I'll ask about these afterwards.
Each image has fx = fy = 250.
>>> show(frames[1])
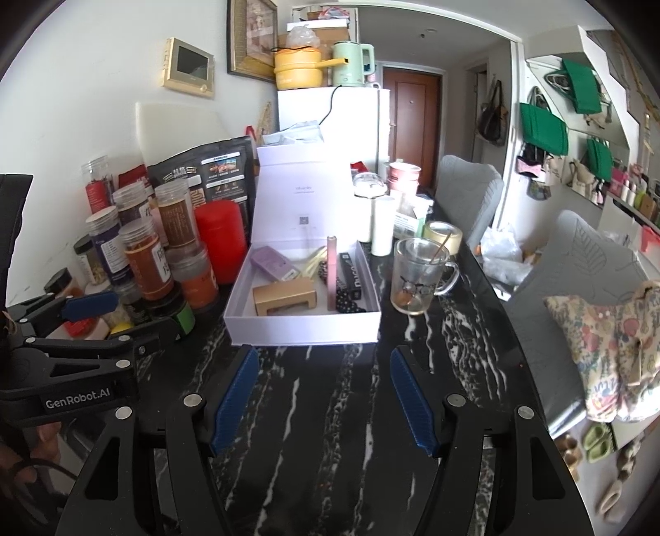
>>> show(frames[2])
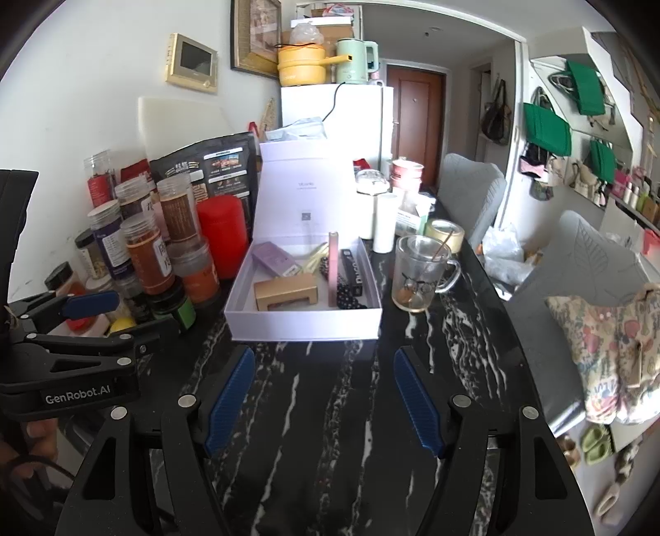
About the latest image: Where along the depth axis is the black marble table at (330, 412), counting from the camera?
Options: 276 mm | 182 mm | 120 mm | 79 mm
276 mm
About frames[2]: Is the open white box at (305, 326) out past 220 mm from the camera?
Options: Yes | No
Yes
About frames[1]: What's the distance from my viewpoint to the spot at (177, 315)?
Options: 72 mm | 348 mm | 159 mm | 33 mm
348 mm
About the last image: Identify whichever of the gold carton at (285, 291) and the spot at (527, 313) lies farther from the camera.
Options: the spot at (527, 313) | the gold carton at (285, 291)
the spot at (527, 313)
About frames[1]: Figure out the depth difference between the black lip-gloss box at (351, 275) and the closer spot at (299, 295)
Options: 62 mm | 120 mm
62 mm
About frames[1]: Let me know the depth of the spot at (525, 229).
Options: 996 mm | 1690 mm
1690 mm
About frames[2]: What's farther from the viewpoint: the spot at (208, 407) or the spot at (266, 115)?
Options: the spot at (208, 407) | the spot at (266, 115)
the spot at (266, 115)
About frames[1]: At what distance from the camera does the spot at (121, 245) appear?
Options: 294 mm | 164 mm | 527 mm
294 mm
